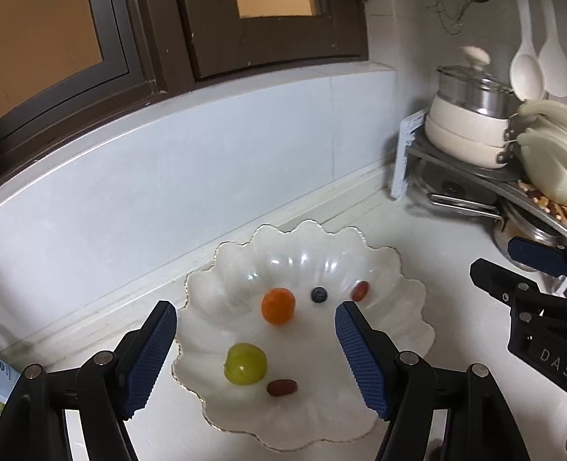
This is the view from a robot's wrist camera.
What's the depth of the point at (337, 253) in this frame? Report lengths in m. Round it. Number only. 0.36
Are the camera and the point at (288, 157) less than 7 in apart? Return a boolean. False
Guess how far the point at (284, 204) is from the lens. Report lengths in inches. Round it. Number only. 16
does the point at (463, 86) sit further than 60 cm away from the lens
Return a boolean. False
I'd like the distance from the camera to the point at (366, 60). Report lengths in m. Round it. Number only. 0.44
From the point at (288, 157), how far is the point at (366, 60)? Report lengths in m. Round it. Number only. 0.30
